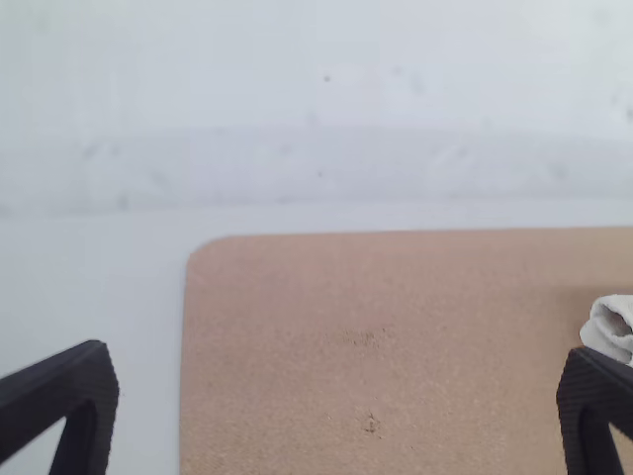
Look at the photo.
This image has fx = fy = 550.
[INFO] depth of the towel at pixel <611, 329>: 36 cm
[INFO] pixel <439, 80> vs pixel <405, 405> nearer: pixel <405, 405>
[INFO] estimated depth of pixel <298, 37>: 66 cm
